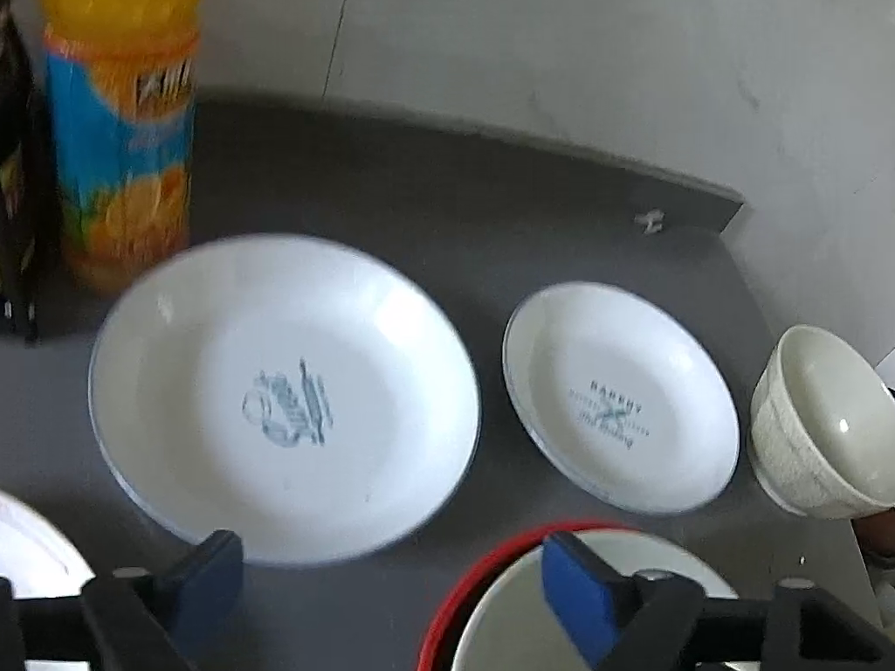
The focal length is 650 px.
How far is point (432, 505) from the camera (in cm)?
31.7
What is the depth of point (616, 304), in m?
0.448
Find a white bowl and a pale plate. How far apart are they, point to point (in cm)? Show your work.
White bowl: pixel (840, 449), depth ~ 43.5 cm
Pale plate: pixel (282, 393), depth ~ 36.7 cm
Difference in the image plane ~ 42.5 cm
Depth difference = 43.5 - 36.7 = 6.8 cm
Total distance = sqrt(difference in the image plane**2 + depth difference**2) = sqrt(42.5**2 + 6.8**2) = 43.0 cm
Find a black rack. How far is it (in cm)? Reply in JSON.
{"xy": [10, 311], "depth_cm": 32.3}
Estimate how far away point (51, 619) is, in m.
0.086
